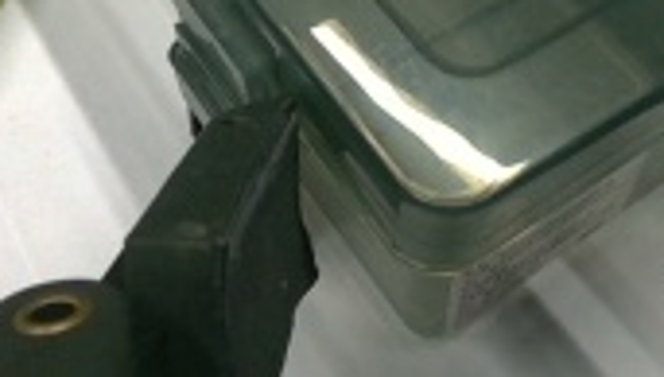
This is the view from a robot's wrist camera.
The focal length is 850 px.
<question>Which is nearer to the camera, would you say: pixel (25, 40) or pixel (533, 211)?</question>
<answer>pixel (533, 211)</answer>
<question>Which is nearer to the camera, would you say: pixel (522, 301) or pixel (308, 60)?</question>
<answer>pixel (308, 60)</answer>
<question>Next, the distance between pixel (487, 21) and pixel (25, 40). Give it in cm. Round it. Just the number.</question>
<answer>11</answer>
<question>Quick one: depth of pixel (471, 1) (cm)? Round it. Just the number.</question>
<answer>9</answer>
